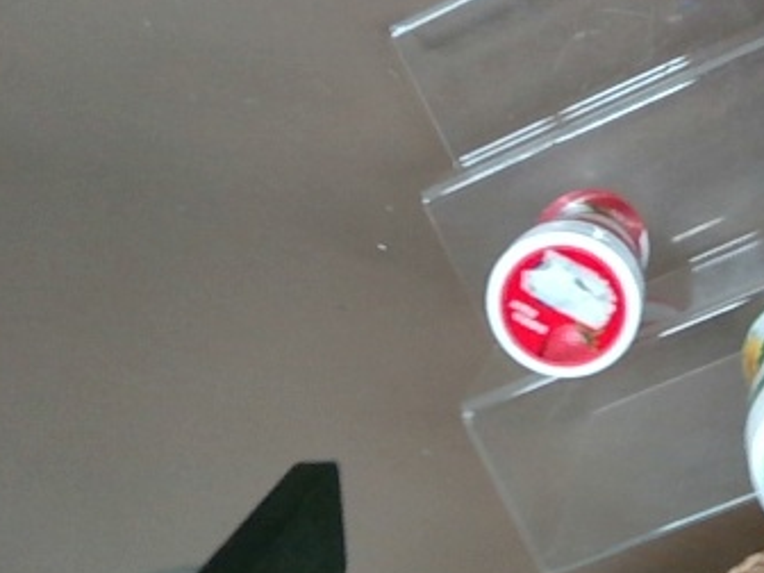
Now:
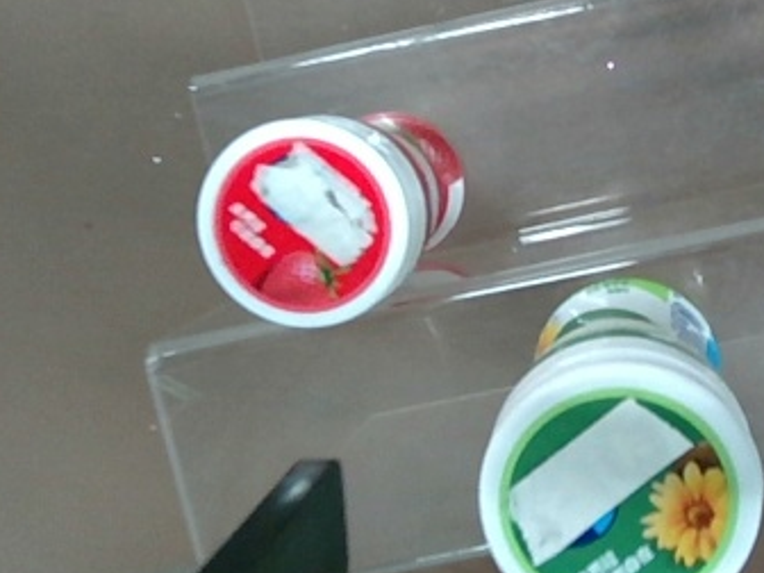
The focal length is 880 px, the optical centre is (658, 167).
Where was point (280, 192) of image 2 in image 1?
[543, 287]
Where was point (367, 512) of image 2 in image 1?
[639, 494]
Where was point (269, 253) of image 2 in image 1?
[544, 330]
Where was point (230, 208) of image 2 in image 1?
[510, 304]
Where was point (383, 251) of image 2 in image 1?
[623, 313]
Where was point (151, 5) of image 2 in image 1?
[350, 128]
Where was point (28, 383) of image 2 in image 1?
[326, 436]
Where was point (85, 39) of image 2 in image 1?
[307, 165]
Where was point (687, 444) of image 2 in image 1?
out of view
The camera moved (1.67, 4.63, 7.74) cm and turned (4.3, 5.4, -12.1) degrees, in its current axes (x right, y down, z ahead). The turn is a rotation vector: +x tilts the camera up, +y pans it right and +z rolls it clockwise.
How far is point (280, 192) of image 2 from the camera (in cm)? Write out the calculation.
Match in image 1: (543, 287)
Lens distortion: small
With the camera's turn undone = (543, 287) rotated by (-4.3, -5.4, 12.1) degrees = (425, 321)
Parallax in x = 425 − 280 = 145 px
Pixels from centre = 425 − 658 = -233 px
Depth = (focal length × move right − pixels from centre × move ahead) / parallax = (880 × 1.67 − (-233) × 7.74) / 145 = (1469.6 − (-1803.42)) / 145 = 3273.02 / 145 = 22.6 cm
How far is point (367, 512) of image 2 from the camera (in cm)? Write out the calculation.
Match in image 1: (639, 494)
Lens distortion: small
With the camera's turn undone = (639, 494) rotated by (-4.3, -5.4, 12.1) degrees = (476, 554)
Parallax in x = 476 − 367 = 109 px
Pixels from centre = 476 − 658 = -182 px
Depth = (focal length × move right − pixels from centre × move ahead) / parallax = (880 × 1.67 − (-182) × 7.74) / 109 = (1469.6 − (-1408.68)) / 109 = 2878.28 / 109 = 26.4 cm
